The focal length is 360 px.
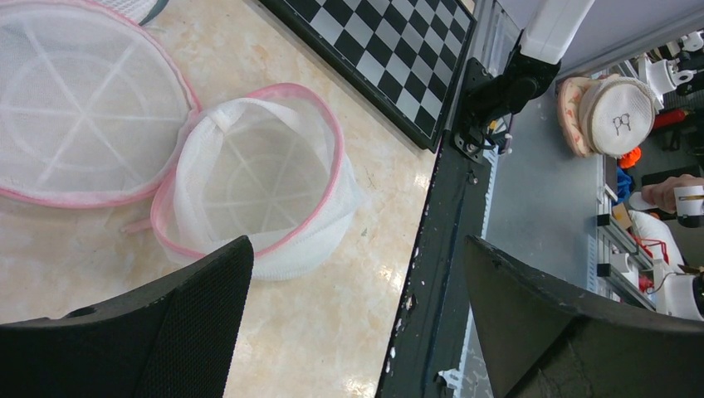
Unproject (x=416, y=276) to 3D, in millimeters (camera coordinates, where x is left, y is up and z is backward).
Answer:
(-74, -99, -457)

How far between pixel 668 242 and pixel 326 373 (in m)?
3.625

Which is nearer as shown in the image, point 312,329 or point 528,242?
point 312,329

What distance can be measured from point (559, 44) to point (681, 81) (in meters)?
1.207

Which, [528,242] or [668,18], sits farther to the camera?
[668,18]

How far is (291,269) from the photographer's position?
1.035 feet

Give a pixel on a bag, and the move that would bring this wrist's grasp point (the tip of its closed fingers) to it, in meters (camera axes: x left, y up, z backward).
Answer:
(248, 190), offset (0.106, 0.028, -0.198)

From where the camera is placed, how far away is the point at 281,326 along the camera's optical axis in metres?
0.341

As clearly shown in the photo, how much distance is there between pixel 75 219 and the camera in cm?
26.4

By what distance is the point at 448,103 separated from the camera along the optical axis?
0.542m

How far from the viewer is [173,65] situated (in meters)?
0.311

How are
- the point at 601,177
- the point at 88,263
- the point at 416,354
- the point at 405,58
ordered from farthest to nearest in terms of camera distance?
the point at 601,177 > the point at 405,58 > the point at 416,354 > the point at 88,263

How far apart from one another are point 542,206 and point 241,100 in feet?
1.993

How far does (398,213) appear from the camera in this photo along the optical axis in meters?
0.462

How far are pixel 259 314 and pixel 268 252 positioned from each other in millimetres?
121

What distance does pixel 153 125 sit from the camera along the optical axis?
0.307 m

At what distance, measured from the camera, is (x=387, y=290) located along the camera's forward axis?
426mm

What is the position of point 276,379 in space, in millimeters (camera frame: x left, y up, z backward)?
(75, -166, -328)
